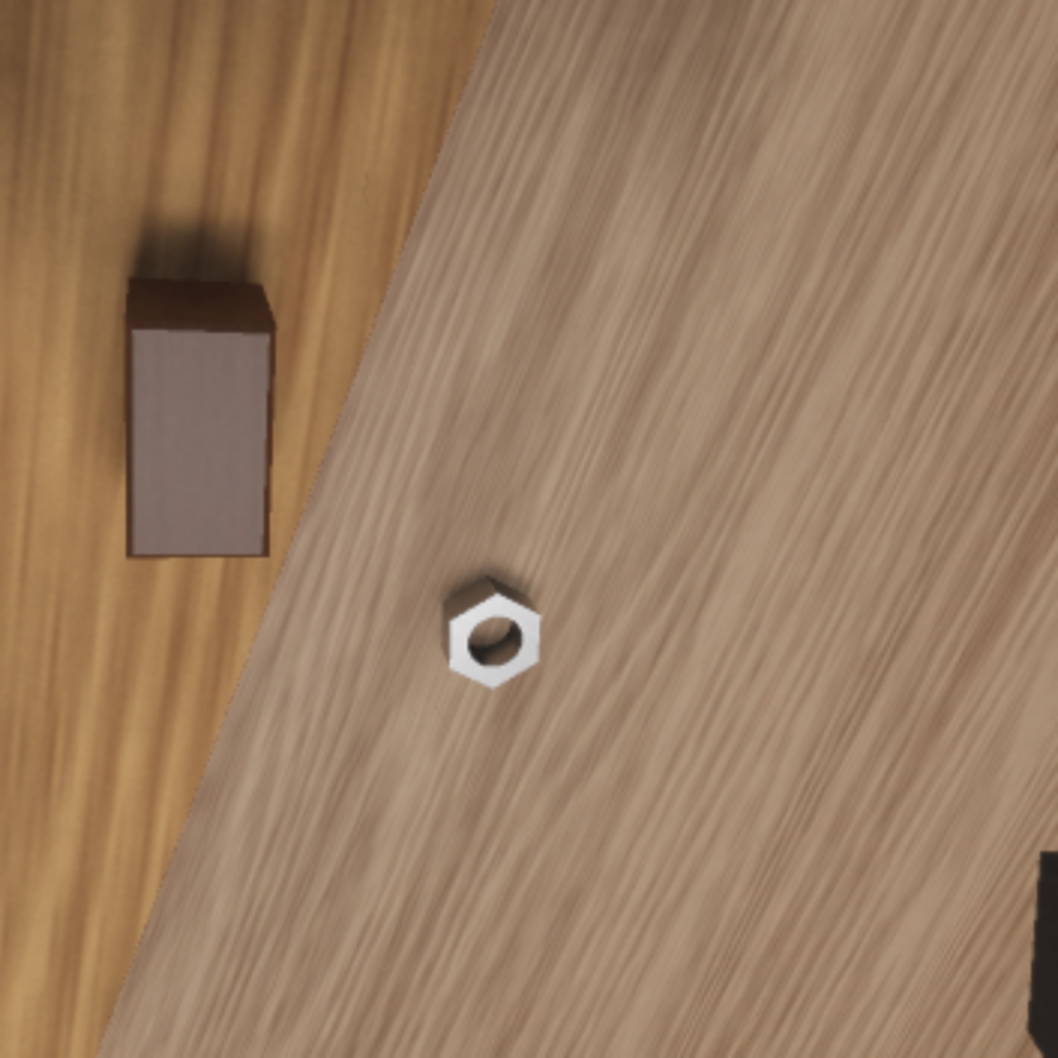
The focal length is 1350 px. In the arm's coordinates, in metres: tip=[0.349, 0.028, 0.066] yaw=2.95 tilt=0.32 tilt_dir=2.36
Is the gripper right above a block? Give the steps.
Block: pixel (199, 418)
Where the gripper would land: (287, 406)
Gap right in the image ≈ -0.016 m
Gap up in the image ≈ 0.010 m
Image right, in the arm's axes = (cos(yaw), sin(yaw)) = (cos(2.95), sin(2.95)) = (-0.982, 0.190)
Image up, in the arm's axes = (-sin(yaw), cos(yaw)) = (-0.190, -0.982)
Move = gap right × image right + gap up × image up = -0.016 × (-0.982, 0.190) + 0.010 × (-0.190, -0.982) = (0.014, -0.013) m
New position = tip + move = (0.349, 0.028) + (0.014, -0.013) = (0.363, 0.015) m
Length of the move = √(0.014² + (-0.013)²) = 0.019 m
Lined up (within 0.02 m)? 0.019 < 0.02, so yes
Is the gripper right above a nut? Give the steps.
Nut: pixel (496, 654)
Where the gripper would land: (287, 406)
Gap right in the image ≈ 0.040 m
Gap up in the image ≈ -0.058 m
Image right, in the arm's axes = (cos(yaw), sin(yaw)) = (cos(2.95), sin(2.95)) = (-0.982, 0.190)
Image up, in the arm's axes = (-sin(yaw), cos(yaw)) = (-0.190, -0.982)
Move = gap right × image right + gap up × image up = 0.040 × (-0.982, 0.190) + (-0.058) × (-0.190, -0.982) = (-0.028, 0.065) m
New position = tip + move = (0.349, 0.028) + (-0.028, 0.065) = (0.321, 0.093) m
Length of the move = √((-0.028)² + 0.065²) = 0.071 m
Lined up (within 0.02 m)? 0.071 ≥ 0.02, so no
